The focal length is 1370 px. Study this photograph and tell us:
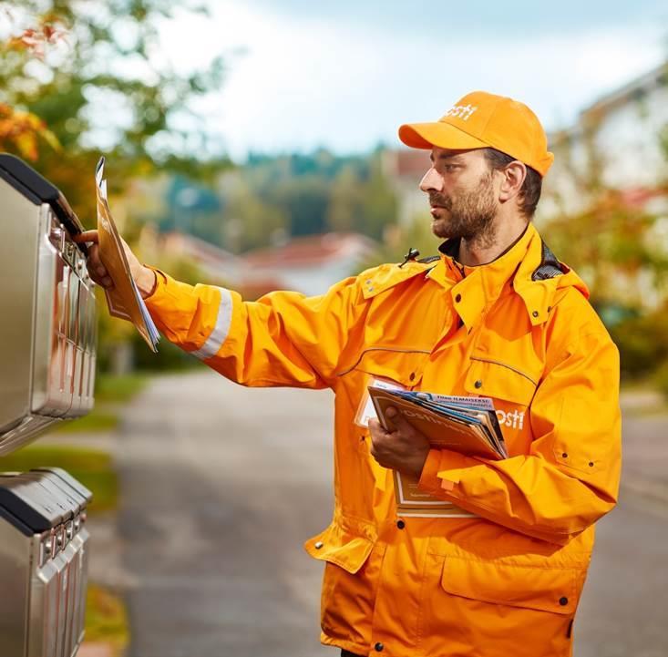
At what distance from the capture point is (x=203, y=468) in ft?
60.5

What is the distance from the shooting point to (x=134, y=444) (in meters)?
22.2

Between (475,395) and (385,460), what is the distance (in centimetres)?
29

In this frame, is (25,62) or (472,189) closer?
(472,189)

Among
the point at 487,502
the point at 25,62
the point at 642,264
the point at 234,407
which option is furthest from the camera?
the point at 234,407

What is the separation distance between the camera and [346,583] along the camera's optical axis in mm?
3682

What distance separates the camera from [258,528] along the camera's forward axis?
42.4 ft

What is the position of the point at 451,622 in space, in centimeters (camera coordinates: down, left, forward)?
(76, -30, 354)

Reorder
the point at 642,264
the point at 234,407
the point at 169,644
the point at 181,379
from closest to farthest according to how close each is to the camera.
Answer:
1. the point at 169,644
2. the point at 642,264
3. the point at 234,407
4. the point at 181,379

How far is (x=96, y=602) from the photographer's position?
30.3ft

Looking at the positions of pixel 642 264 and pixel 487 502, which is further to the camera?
pixel 642 264

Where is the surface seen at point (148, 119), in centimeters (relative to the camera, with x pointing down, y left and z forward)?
(-191, 170, 1259)

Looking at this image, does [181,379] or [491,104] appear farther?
[181,379]

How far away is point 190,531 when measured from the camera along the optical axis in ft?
41.8

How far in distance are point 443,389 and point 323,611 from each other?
73cm

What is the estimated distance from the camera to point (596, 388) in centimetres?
342

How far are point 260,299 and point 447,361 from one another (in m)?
0.64

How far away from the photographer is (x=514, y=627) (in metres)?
3.53

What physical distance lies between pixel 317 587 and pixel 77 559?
673 centimetres

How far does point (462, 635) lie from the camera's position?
3535mm

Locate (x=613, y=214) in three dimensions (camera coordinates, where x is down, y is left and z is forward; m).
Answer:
(-2.65, -6.52, 32.00)

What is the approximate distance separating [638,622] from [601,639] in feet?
1.92

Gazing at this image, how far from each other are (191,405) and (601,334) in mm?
30489
